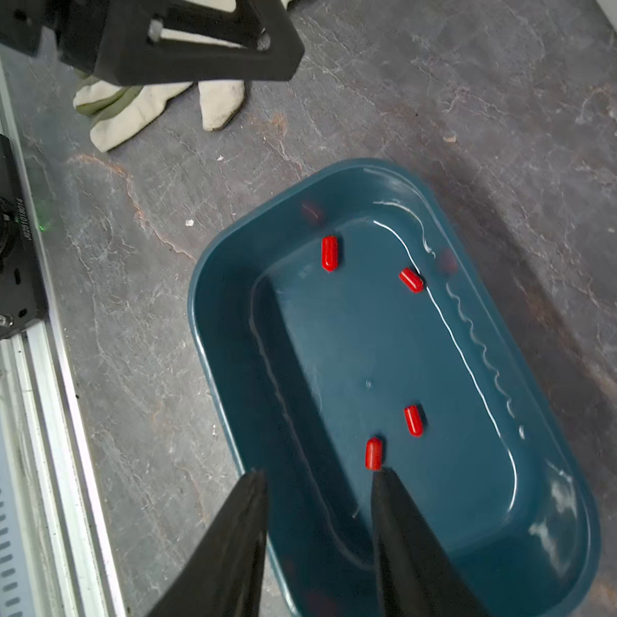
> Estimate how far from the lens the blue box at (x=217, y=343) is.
~22.9 cm
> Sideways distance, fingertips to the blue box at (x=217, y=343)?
Left by 6.9 cm
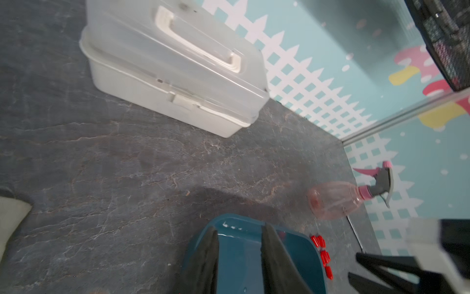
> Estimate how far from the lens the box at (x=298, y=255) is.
~31.1 cm
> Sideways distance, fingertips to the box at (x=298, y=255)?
Right by 11.7 cm
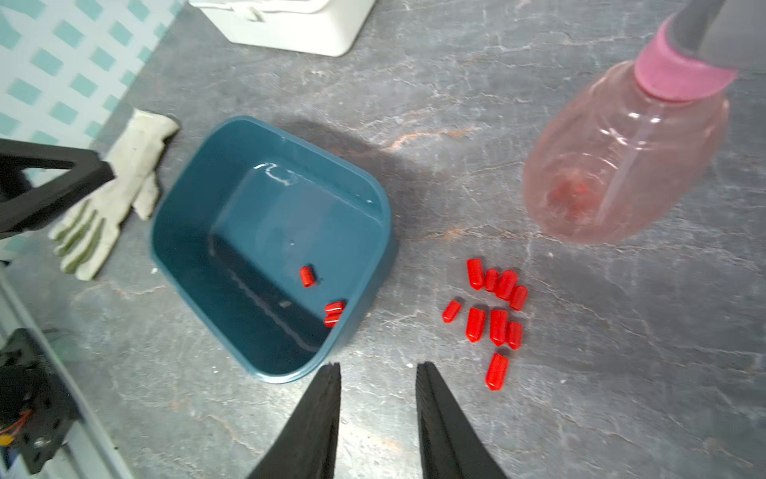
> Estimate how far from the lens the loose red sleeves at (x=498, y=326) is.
~20.3 cm
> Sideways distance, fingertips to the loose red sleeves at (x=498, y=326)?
Right by 9.0 cm
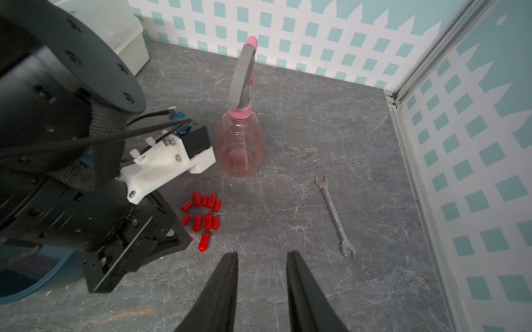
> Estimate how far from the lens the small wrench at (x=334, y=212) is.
~32.5 cm
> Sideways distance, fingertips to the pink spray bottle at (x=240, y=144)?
Left by 3.5 cm
